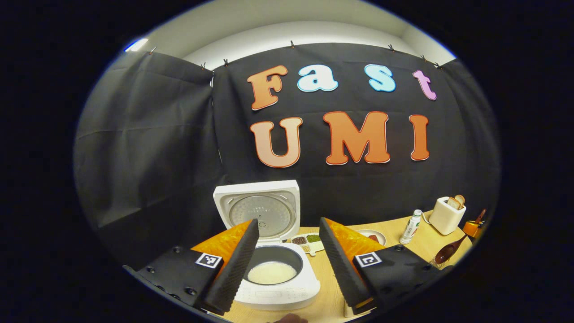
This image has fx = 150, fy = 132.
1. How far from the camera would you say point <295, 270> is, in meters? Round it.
0.35 m
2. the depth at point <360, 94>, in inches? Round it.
23 in
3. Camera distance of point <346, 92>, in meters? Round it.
0.62 m
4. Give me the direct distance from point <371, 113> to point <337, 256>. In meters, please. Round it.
0.73 m
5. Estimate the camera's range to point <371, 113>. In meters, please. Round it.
0.58 m
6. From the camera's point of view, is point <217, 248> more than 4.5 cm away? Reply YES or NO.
YES
